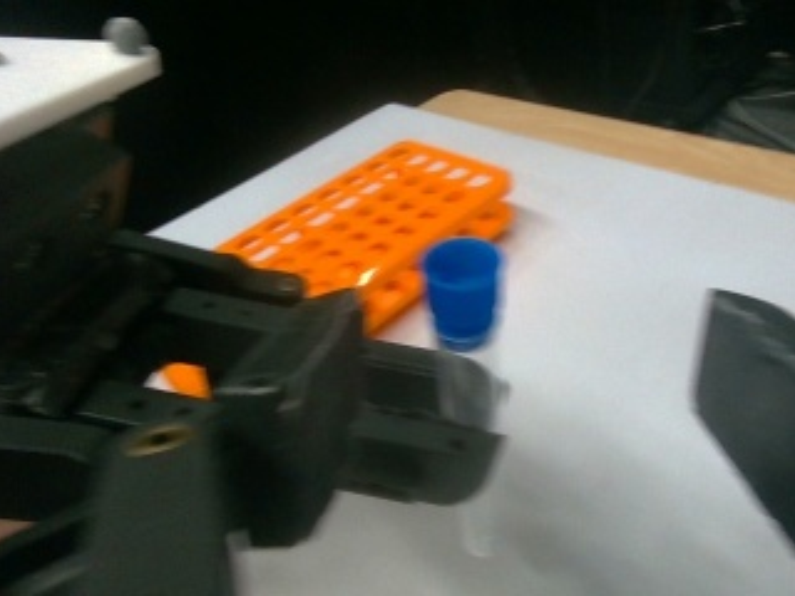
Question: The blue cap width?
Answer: 1.3 cm

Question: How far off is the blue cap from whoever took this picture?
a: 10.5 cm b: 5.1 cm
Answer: a: 10.5 cm

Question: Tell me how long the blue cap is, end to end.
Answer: 2.1 cm

